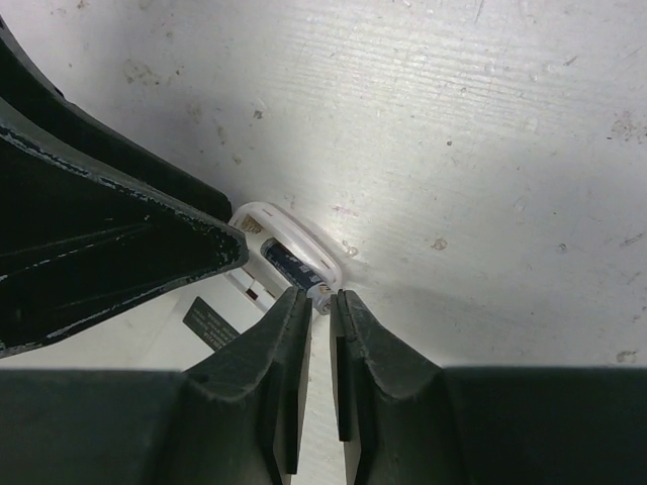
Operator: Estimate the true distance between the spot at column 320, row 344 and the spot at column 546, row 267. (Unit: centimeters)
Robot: 10.0 cm.
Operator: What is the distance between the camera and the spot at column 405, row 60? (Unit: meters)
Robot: 0.164 m.
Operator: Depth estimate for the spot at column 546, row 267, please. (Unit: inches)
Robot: 6.3 in.
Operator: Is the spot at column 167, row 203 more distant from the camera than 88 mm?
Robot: Yes.
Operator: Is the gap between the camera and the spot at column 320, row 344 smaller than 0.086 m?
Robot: No.
